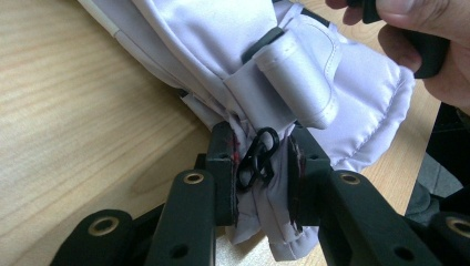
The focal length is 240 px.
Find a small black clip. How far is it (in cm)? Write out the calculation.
Position in the image: (255, 163)
Edge pixels: (244, 190), (276, 133)
Span in the image = √((276 - 244)² + (190 - 133)²) = 65 px
Real span ≈ 2.6 cm
Distance = focal length · real span / span in the image = 240 · 2.6 / 65 = 9.6 cm
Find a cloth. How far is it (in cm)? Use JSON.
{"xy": [315, 80], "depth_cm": 7.9}
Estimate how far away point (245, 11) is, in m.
0.088
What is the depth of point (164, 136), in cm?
11.7
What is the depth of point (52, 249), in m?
0.082
